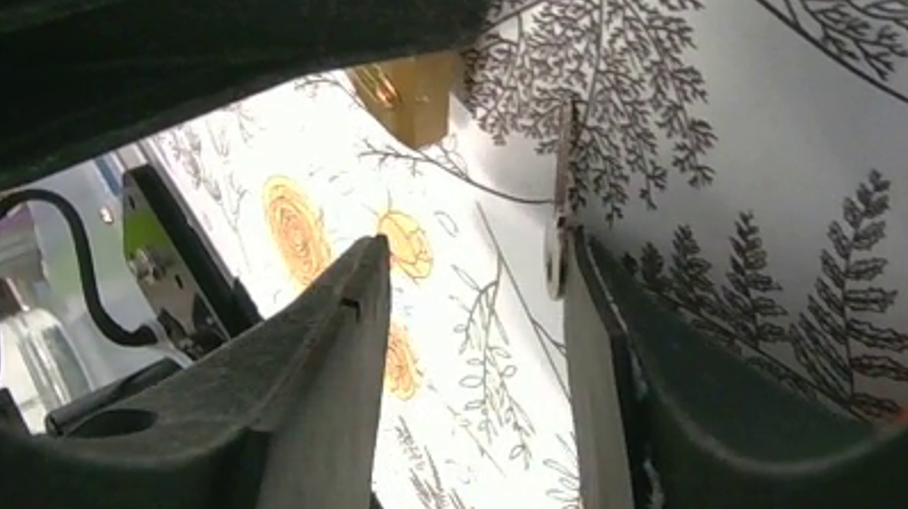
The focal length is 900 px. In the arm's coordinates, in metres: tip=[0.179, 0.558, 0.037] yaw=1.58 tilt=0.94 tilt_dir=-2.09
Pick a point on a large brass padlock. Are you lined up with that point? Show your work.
Large brass padlock: pixel (407, 90)
Spot straight below the gripper: (544, 225)
Offset right in the picture: about -0.017 m
Offset up in the picture: about 0.024 m
Picture right, in the arm's axes = (cos(yaw), sin(yaw)) = (cos(1.58), sin(1.58)) = (-0.009, 1.000)
Picture up, in the arm's axes = (-sin(yaw), cos(yaw)) = (-1.000, -0.009)
Move = offset right * picture right + offset up * picture up = -0.017 * (-0.009, 1.000) + 0.024 * (-1.000, -0.009) = (-0.024, -0.017) m
Target = tip + move = (0.179, 0.558) + (-0.024, -0.017) = (0.155, 0.541) m
Distance to move = sqrt((-0.024)^2 + (-0.017)^2) = 0.029 m
Lined up (within 0.02 m)? 0.029 >= 0.02, so no
